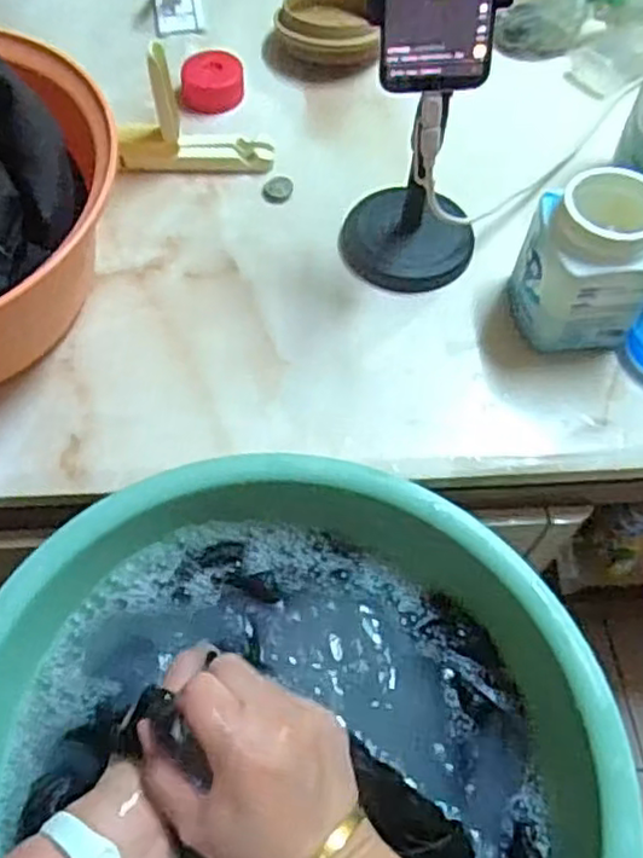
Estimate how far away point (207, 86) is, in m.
0.75
